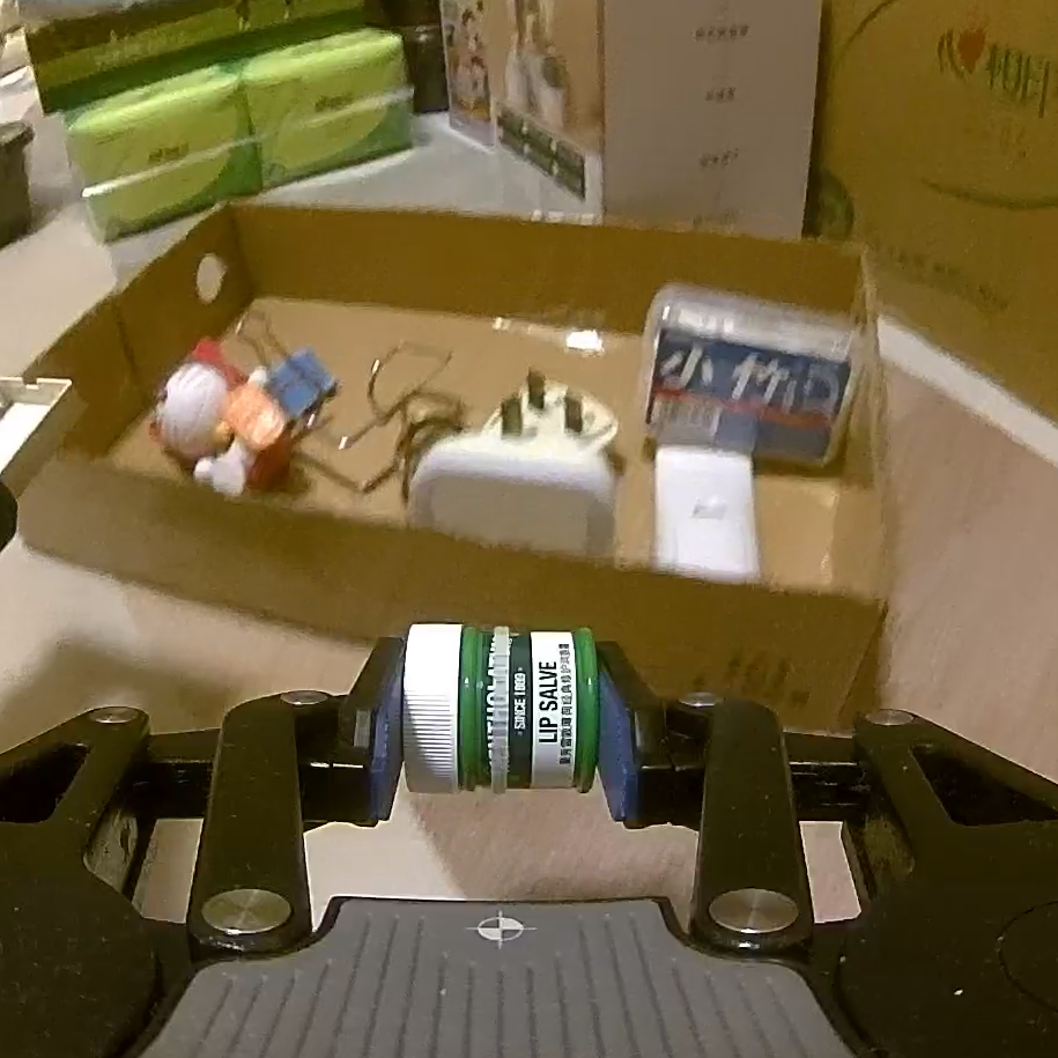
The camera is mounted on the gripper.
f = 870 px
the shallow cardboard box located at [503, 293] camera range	42.6 centimeters
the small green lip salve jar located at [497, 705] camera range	11.4 centimeters
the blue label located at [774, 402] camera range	31.7 centimeters
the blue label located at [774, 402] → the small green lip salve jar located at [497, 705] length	23.4 centimeters
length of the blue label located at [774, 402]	7.3 centimeters
